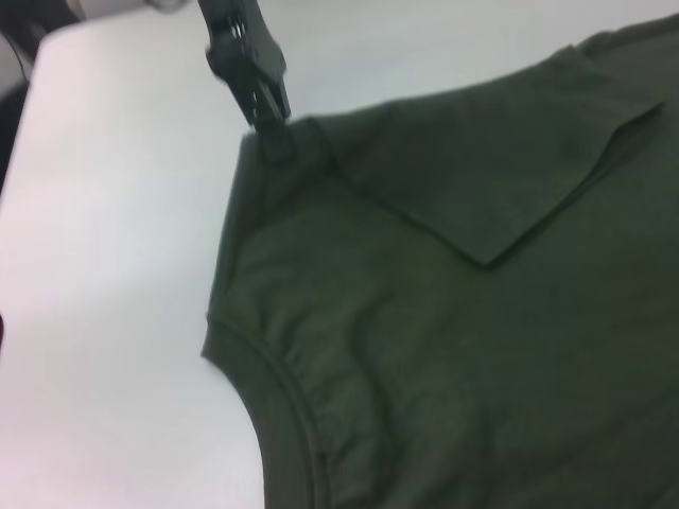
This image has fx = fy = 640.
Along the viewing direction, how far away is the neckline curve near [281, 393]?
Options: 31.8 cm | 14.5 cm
31.8 cm
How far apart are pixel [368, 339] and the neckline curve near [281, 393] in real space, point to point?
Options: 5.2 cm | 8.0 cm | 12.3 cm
5.2 cm
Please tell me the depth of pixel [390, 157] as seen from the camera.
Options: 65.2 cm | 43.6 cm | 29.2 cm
43.6 cm
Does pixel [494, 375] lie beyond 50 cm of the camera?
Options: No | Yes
No
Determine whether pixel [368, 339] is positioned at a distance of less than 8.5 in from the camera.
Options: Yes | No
No
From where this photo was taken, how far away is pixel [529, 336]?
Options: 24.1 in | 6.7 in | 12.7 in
12.7 in
